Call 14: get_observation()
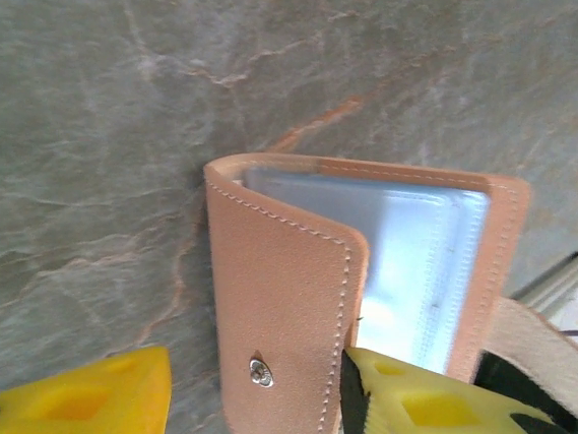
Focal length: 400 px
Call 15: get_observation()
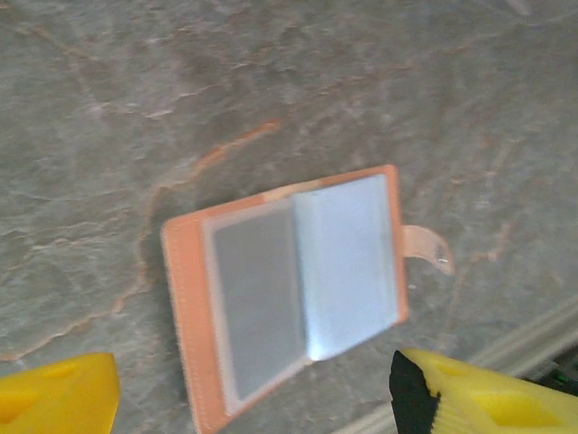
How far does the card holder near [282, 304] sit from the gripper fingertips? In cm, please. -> 11 cm
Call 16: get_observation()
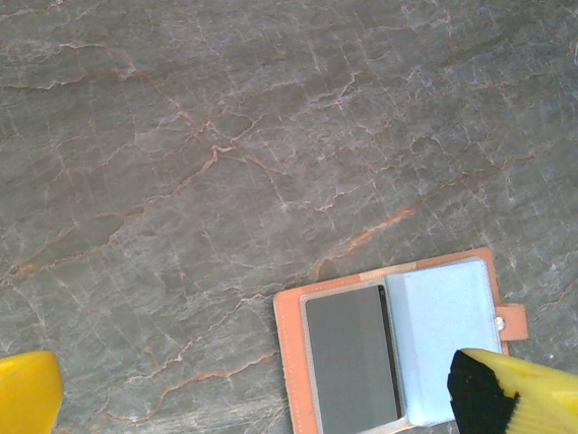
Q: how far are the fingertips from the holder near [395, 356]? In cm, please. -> 19 cm
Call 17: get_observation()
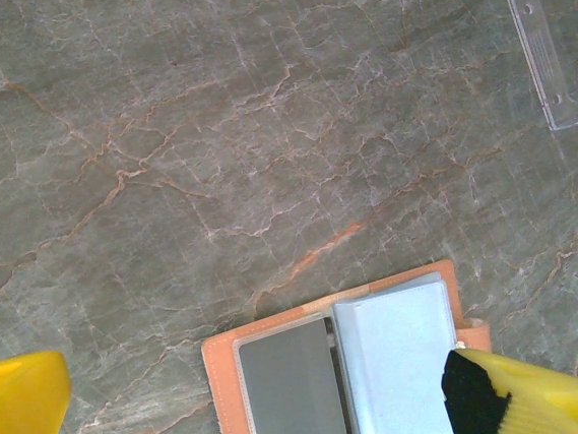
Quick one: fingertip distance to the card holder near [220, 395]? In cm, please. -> 12 cm
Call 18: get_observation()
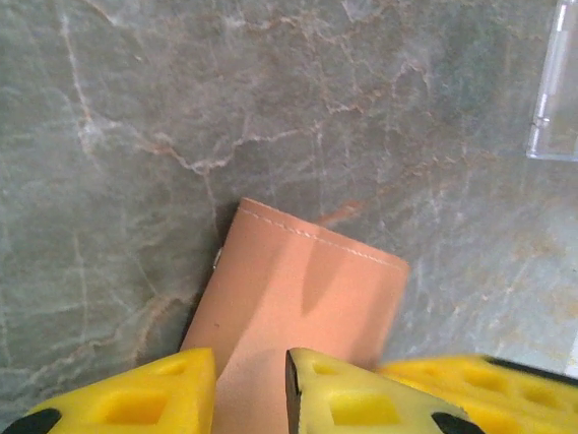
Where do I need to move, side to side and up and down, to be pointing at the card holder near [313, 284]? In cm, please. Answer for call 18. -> 1 cm to the right; 2 cm up
